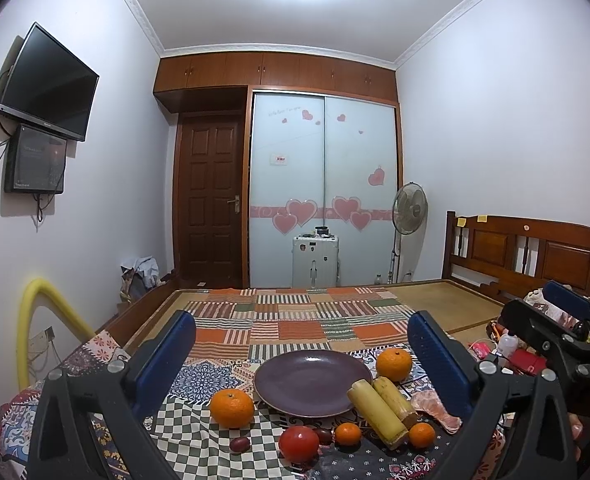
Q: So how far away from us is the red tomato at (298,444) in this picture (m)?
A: ~0.217 m
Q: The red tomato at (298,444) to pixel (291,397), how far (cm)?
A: ~12.8 cm
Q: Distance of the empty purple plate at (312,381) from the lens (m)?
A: ~0.391 m
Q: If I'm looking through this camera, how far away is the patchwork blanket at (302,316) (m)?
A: ~1.135 m
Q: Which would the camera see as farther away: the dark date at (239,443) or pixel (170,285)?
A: pixel (170,285)
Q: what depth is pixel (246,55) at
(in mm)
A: ~2057 mm
